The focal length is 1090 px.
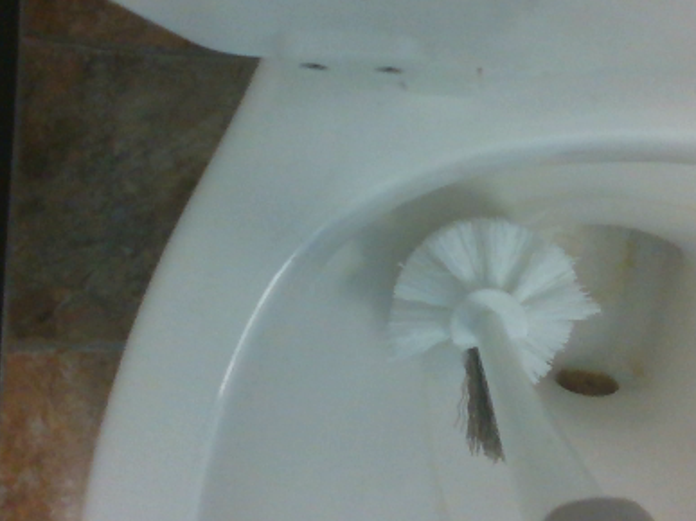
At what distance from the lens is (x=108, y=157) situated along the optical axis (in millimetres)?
798

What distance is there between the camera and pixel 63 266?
31.51 inches

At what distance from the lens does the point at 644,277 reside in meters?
0.587

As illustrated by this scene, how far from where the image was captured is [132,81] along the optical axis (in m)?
0.800

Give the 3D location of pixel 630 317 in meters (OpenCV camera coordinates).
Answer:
(0.153, 0.030, 0.593)

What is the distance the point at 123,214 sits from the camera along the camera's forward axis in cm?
79.4

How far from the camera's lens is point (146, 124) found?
2.617ft

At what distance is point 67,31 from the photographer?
2.635ft

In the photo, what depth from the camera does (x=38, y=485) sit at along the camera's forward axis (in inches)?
31.73

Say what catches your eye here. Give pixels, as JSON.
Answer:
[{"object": "brush", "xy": [491, 297]}]

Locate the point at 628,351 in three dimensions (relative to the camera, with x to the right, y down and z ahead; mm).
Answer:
(151, 49, 591)
